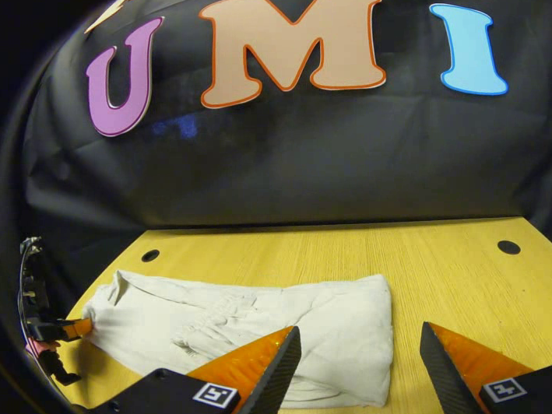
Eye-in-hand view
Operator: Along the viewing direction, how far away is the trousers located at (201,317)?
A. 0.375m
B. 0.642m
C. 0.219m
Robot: A.
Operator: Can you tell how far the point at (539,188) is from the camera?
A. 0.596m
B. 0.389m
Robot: B.
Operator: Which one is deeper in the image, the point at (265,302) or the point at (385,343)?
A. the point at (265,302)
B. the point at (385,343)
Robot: A.
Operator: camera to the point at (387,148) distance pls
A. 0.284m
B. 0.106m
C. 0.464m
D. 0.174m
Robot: C.
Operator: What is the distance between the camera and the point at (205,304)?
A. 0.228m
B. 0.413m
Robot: B.
